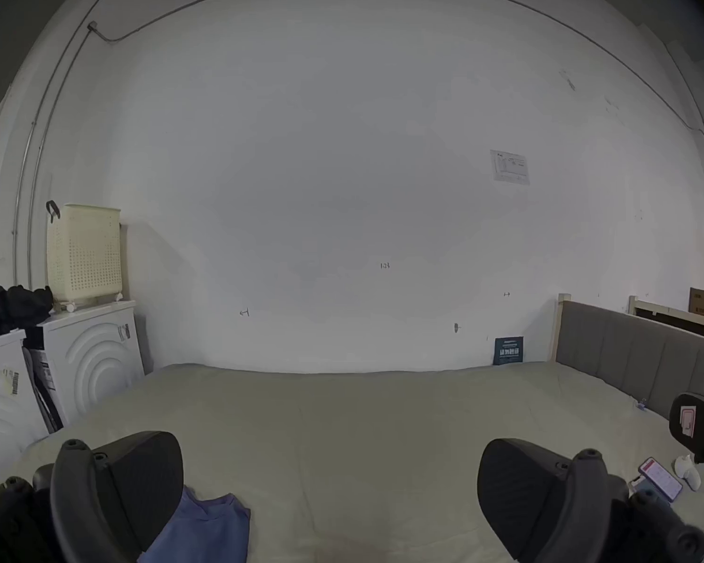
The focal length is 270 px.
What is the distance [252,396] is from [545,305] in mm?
1451

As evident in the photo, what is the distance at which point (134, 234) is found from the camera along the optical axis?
1128mm

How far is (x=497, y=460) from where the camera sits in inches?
2.73

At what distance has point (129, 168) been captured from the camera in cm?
109.9

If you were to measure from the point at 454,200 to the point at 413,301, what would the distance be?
504 millimetres

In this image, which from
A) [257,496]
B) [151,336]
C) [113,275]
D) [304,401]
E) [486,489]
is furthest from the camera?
[151,336]

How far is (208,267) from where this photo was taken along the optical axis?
45.16 inches

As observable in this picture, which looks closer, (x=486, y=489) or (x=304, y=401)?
(x=486, y=489)

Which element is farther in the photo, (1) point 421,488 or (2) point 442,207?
(2) point 442,207

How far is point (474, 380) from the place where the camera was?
3.156 feet

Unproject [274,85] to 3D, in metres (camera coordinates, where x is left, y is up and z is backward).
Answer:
(0.364, 1.007, -1.091)

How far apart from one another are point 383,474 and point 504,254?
1107 millimetres

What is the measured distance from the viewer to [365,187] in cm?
113.5

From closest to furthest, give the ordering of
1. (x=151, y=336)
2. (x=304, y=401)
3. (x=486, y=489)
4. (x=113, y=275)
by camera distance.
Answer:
(x=486, y=489)
(x=304, y=401)
(x=113, y=275)
(x=151, y=336)

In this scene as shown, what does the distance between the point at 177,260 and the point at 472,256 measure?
141.7 centimetres

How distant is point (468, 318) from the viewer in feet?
3.857

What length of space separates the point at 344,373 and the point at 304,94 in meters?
1.332

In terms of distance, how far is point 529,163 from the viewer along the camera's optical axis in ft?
3.730

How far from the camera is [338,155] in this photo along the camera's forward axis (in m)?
1.124

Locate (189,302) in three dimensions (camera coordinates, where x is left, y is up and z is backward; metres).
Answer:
(0.799, -0.087, -1.155)

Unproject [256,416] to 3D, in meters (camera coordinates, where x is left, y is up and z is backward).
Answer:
(0.291, -0.411, -0.709)

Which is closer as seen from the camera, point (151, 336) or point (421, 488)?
point (421, 488)

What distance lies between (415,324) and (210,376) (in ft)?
3.096
